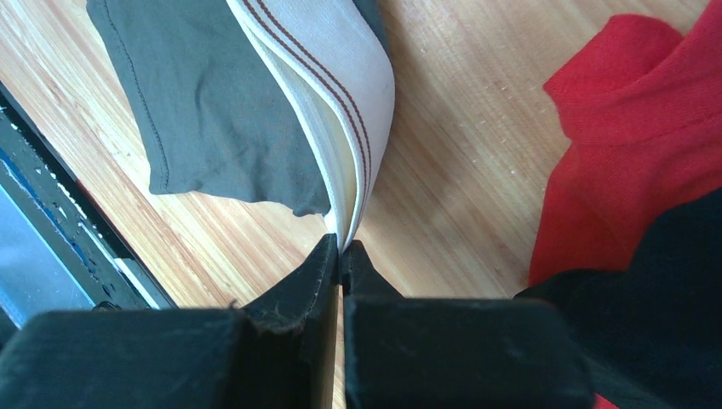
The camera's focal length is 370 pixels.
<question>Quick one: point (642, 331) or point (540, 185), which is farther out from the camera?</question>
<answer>point (540, 185)</answer>
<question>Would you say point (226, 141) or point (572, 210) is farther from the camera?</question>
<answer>point (226, 141)</answer>
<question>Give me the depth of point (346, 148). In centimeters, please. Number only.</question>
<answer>11.6</answer>
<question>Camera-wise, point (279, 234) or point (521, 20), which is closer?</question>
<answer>point (521, 20)</answer>
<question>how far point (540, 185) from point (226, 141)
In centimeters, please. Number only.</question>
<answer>15.2</answer>
